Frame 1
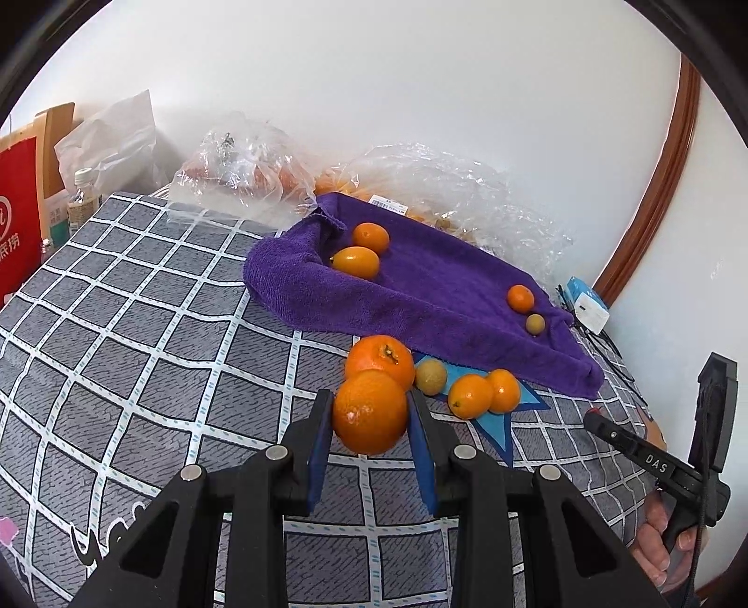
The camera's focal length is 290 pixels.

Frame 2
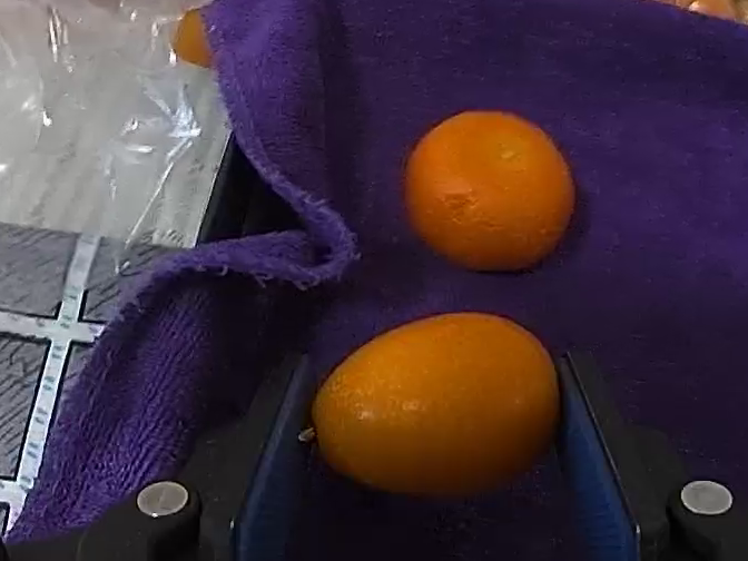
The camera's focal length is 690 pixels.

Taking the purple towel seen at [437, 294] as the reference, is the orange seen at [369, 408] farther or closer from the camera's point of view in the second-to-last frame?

closer

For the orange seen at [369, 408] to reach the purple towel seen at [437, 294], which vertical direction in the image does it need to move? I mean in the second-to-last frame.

up

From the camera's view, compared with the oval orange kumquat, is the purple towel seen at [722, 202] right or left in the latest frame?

right

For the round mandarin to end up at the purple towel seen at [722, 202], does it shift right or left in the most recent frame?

right

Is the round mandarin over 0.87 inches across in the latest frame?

yep

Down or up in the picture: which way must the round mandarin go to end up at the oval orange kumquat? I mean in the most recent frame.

down

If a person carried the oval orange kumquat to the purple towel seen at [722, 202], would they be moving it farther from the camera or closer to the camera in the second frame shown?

farther

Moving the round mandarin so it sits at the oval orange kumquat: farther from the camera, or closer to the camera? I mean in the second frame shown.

closer

